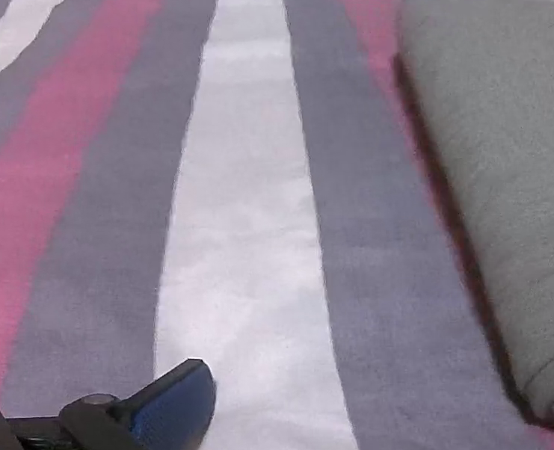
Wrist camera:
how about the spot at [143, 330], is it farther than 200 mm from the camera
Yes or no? No
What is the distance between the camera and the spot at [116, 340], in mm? 165
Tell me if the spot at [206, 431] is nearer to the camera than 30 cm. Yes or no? Yes
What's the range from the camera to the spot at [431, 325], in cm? 16.4
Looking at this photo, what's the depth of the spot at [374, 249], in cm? 19.3
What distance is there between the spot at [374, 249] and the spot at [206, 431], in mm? 90
